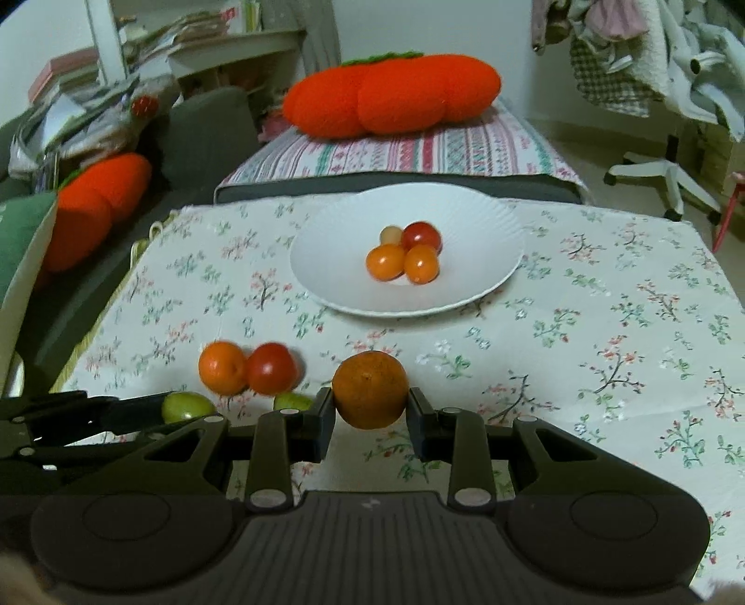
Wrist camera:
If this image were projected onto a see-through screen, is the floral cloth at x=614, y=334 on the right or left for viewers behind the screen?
left
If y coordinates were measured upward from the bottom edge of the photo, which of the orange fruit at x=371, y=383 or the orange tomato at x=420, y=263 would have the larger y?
the orange tomato
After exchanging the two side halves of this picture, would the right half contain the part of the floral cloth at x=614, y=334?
no
